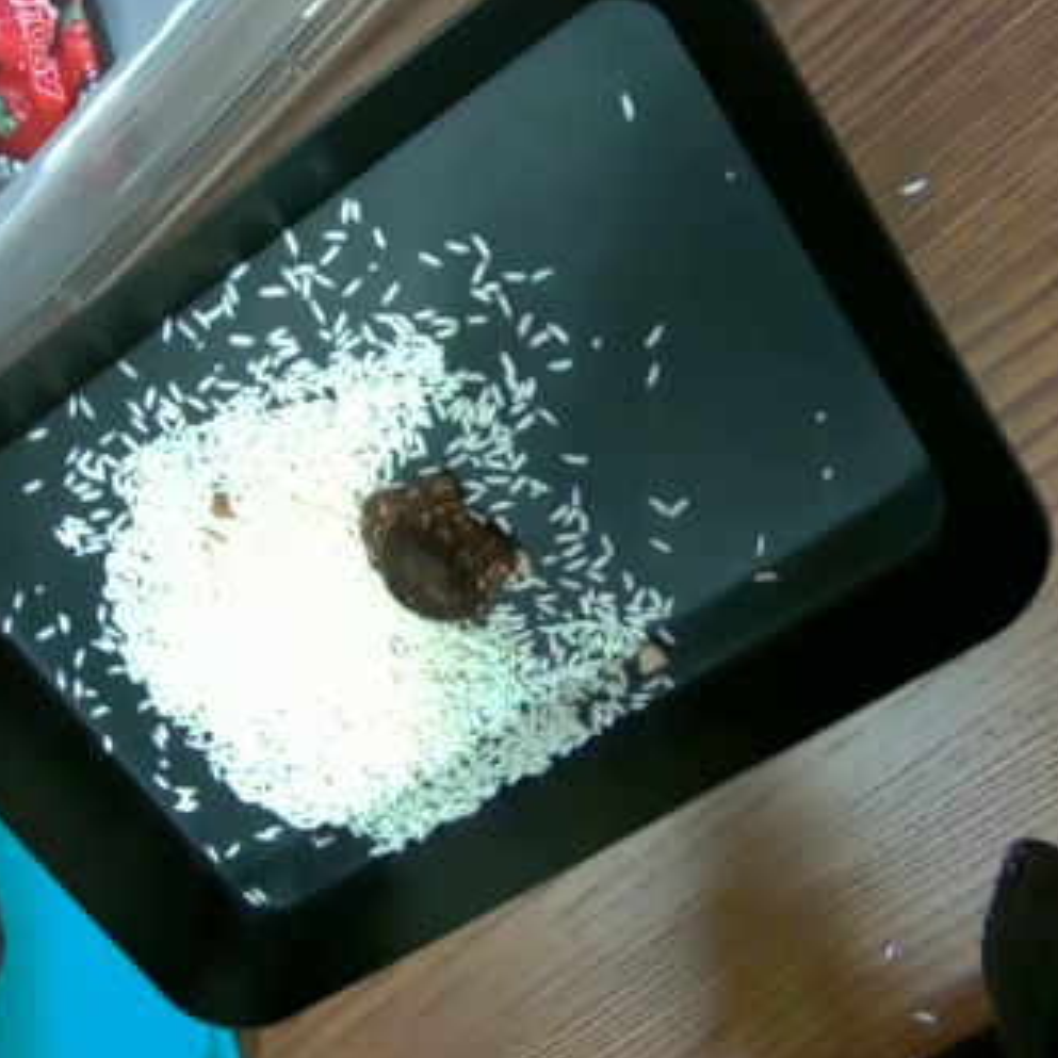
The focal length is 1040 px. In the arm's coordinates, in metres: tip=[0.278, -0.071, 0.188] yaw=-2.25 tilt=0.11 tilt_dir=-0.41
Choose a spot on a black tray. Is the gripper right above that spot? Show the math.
Black tray: at (912, 535)
Where the gripper would land: (512, 417)
Offset right in the picture ≈ 0.110 m
Offset up in the picture ≈ -0.031 m
Picture right, in the arm's axes = (cos(yaw), sin(yaw)) = (cos(-2.25), sin(-2.25)) = (-0.628, -0.778)
Picture up, in the arm's axes = (-sin(yaw), cos(yaw)) = (0.778, -0.628)
Move = offset right × picture right + offset up × picture up = 0.110 × (-0.628, -0.778) + (-0.031) × (0.778, -0.628) = (-0.093, -0.066) m
Target = tip + move = (0.278, -0.071) + (-0.093, -0.066) = (0.185, -0.137) m
Distance to move = √((-0.093)² + (-0.066)²) = 0.114 m
Lined up (within 0.02 m)? 0.114 ≥ 0.02, so no
